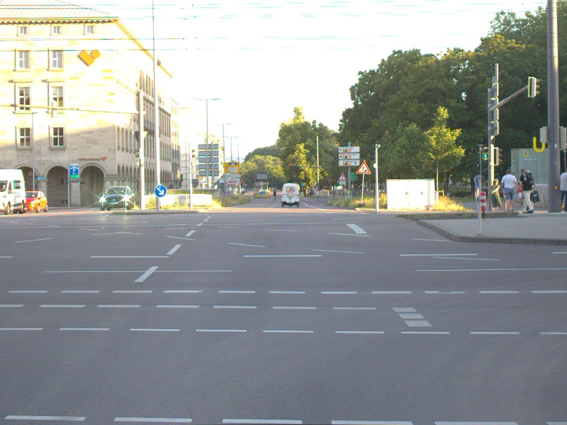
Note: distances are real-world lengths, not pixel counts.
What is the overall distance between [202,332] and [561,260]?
1046cm

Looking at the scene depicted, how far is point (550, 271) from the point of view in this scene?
1930cm

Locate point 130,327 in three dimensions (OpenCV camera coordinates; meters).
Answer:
(-1.59, 1.19, 12.61)

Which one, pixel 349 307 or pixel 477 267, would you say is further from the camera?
pixel 477 267

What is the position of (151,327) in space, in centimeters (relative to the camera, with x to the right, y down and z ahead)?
(-137, 118, 1258)

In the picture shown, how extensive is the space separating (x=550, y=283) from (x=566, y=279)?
0.56 m

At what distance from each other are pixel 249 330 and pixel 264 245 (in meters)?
13.7

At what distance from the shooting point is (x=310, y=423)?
7.91 meters

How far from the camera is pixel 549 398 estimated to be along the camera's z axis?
9.00 metres

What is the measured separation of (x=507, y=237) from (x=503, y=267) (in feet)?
18.7

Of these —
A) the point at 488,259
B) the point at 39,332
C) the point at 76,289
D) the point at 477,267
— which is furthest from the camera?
the point at 488,259

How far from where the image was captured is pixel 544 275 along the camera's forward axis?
61.3 ft

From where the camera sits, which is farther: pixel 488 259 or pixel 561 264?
pixel 488 259

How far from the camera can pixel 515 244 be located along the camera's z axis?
82.5ft

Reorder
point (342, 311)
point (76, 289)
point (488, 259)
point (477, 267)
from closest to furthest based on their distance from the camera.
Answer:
point (342, 311) < point (76, 289) < point (477, 267) < point (488, 259)

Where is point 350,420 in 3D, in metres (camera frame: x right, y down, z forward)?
(0.44, 1.36, 8.02)

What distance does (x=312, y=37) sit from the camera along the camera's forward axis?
1422 inches

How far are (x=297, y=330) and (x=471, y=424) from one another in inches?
183

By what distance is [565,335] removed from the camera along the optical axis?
40.7ft

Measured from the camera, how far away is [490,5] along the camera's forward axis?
1436 inches

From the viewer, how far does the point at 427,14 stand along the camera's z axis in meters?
38.9

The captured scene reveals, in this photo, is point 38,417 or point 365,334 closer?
point 38,417

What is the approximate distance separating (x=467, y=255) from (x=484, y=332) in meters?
10.2
